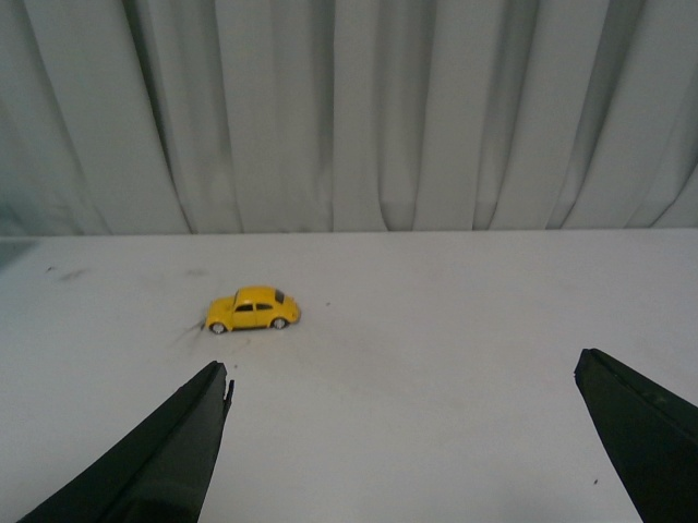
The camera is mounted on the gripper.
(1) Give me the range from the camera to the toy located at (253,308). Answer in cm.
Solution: about 48.8 cm
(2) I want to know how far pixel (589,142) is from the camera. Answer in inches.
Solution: about 24.6 in
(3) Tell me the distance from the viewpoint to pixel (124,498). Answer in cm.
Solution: about 6.4 cm
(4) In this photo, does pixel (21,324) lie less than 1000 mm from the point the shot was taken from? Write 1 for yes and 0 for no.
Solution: 1
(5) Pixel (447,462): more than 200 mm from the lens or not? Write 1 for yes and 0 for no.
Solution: 1
